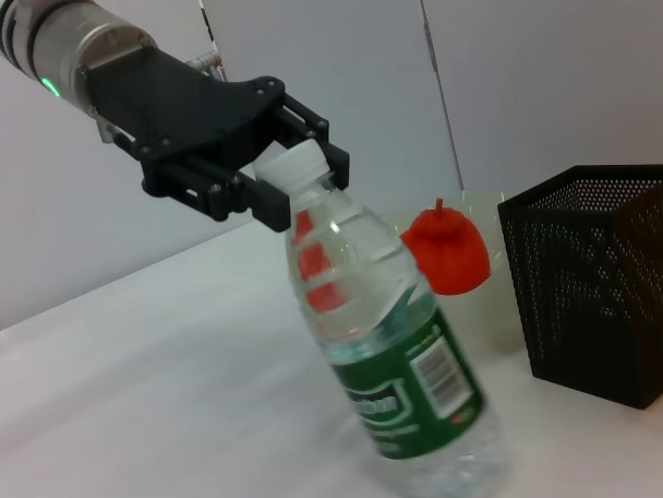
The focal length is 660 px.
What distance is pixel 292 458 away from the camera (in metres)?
0.395

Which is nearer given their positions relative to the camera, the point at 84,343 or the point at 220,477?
the point at 220,477

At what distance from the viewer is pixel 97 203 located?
35.18 inches

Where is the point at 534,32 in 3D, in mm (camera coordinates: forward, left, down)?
(554, -169, -181)

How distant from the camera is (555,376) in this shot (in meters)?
0.387

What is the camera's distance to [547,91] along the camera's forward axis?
0.566 m

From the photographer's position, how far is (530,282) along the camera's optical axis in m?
0.370

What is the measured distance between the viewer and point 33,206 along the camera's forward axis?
0.851 metres

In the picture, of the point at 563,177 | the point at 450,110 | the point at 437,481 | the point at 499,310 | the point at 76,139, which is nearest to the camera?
the point at 437,481

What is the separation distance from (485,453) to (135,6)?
2.554 ft

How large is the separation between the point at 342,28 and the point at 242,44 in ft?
0.705

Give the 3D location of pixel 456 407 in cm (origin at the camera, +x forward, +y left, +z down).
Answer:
(30.6, -5.8, 7.3)

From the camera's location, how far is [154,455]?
44.2 centimetres

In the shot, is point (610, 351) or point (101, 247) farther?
point (101, 247)

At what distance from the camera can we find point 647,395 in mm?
344

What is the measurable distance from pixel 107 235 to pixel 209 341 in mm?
372

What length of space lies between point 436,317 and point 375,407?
1.98 inches

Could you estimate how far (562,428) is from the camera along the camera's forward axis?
0.352m

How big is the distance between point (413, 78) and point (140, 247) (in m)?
0.467

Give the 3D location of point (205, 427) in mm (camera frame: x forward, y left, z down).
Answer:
(459, 87, 123)

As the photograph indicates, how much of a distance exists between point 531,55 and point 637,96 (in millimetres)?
98

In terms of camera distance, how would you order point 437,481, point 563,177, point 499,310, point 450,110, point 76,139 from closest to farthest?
point 437,481 < point 563,177 < point 499,310 < point 450,110 < point 76,139
